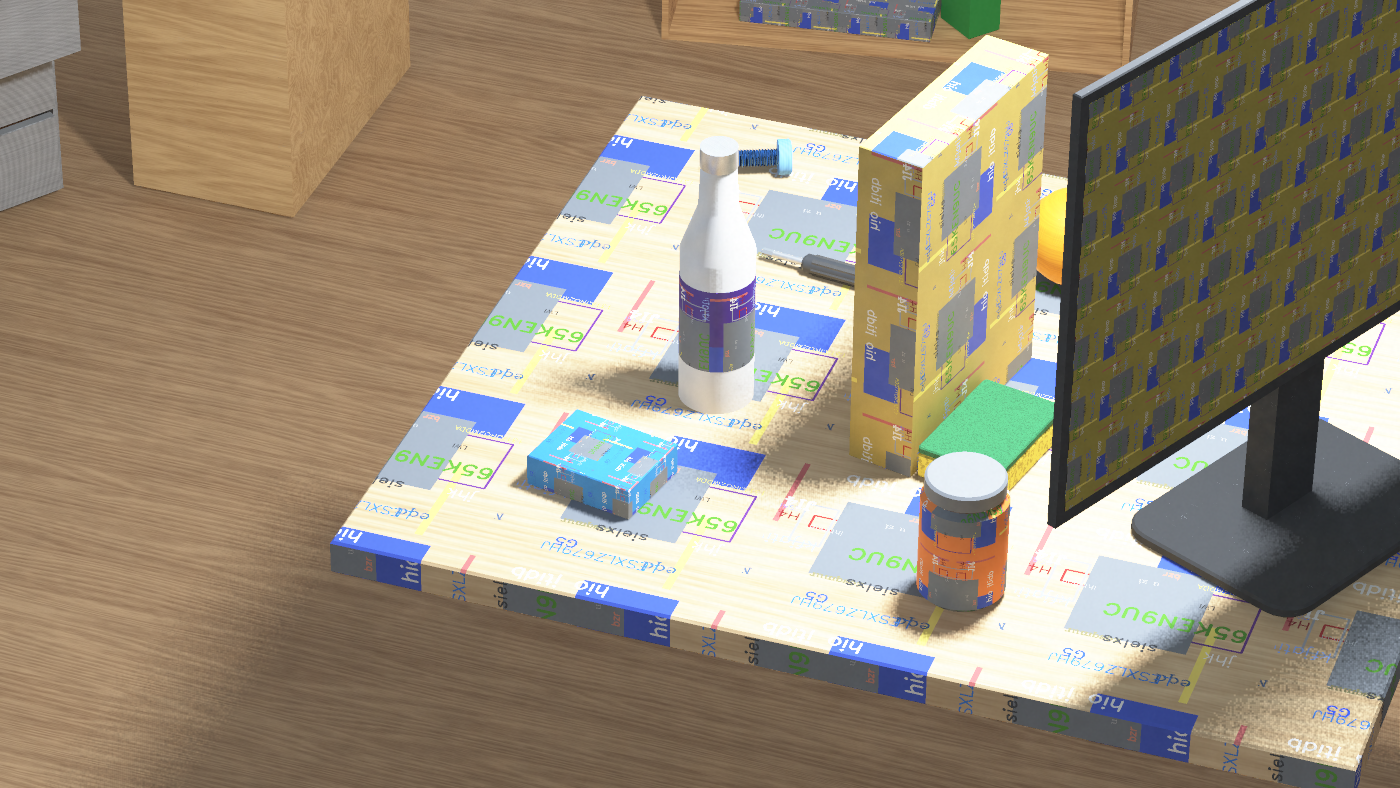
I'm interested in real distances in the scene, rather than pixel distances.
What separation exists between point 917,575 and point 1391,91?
0.505m

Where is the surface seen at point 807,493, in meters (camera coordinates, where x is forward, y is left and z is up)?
(3.981, -0.083, -0.077)

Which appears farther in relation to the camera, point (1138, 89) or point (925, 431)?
point (925, 431)

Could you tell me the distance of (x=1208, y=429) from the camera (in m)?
3.801

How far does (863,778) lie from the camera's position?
4.817 meters

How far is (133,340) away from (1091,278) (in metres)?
2.005

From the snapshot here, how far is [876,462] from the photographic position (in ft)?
13.157

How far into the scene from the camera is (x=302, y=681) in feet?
16.175

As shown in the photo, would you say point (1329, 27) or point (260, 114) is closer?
point (1329, 27)

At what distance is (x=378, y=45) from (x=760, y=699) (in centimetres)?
115.0

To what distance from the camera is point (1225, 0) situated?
6.001m

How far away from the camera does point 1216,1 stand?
599.9 centimetres

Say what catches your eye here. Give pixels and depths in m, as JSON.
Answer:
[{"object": "box", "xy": [602, 464], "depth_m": 3.963}, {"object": "monitor", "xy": [1235, 291], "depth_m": 3.746}]

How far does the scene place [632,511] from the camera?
3951mm

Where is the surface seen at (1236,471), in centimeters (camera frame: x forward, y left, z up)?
(399.3, -41.6, -6.0)

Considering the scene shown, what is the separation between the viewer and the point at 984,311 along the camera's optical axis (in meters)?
4.022

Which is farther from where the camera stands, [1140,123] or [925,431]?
[925,431]

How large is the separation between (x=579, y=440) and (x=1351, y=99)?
665 millimetres
